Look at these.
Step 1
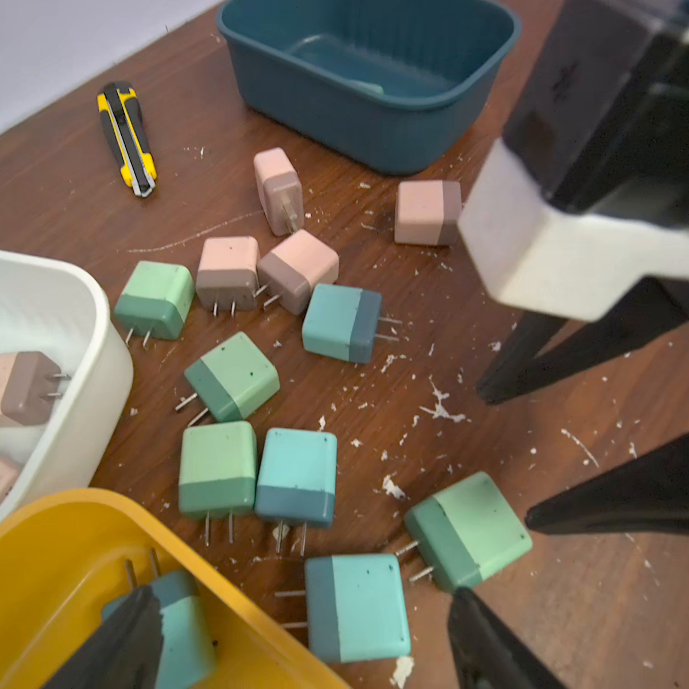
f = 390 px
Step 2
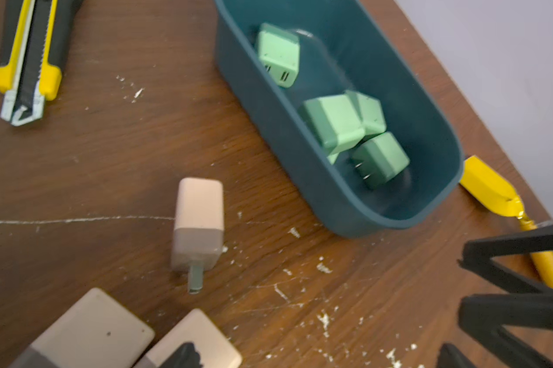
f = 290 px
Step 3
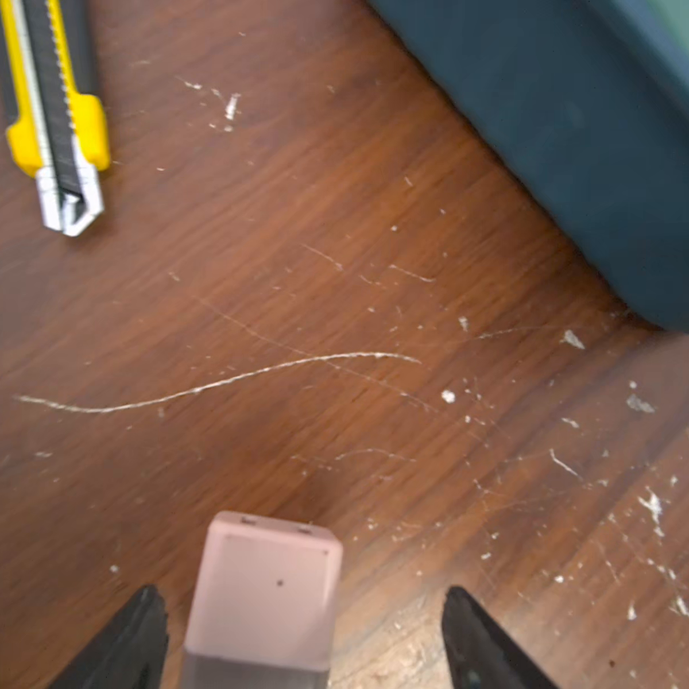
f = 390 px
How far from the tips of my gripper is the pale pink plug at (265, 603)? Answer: 14 millimeters
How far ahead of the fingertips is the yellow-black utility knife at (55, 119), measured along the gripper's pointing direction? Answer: 89 millimeters
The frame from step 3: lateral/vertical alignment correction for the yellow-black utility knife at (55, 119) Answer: left: 81 millimeters, up: 101 millimeters
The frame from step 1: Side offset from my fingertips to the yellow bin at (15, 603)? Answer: left: 135 millimeters
